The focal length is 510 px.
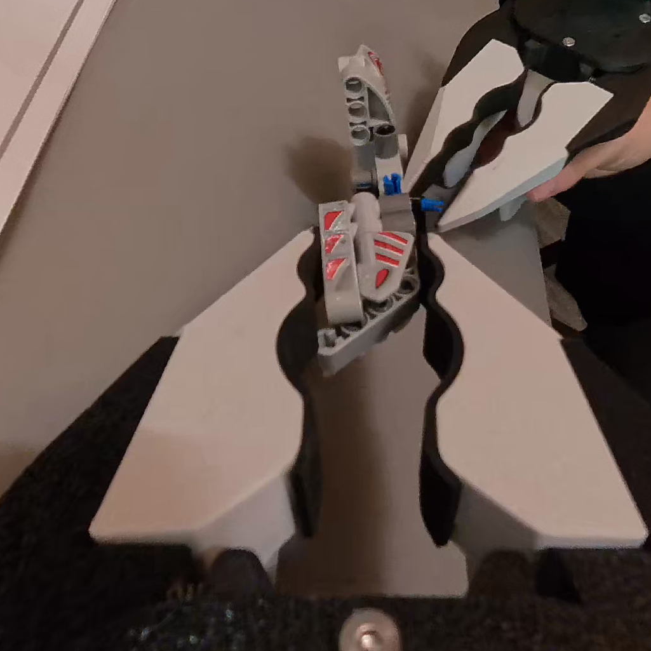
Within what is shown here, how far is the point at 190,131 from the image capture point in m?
0.167

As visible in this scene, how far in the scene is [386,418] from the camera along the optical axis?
0.183 meters

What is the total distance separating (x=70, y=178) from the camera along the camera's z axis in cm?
13.6

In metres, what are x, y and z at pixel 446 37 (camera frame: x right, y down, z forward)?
(0.090, -0.212, 0.355)

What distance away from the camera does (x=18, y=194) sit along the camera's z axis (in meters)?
0.118

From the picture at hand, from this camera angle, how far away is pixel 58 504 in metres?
0.072

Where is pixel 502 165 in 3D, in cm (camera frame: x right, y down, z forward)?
(7.7, -6.9, 20.9)

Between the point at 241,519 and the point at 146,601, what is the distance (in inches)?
0.52

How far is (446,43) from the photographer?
350 mm

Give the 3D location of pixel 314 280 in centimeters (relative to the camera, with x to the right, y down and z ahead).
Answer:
(-0.2, -1.1, 12.4)

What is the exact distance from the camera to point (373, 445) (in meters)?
0.175

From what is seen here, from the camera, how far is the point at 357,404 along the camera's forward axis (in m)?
0.176

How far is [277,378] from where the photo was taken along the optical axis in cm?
8.8
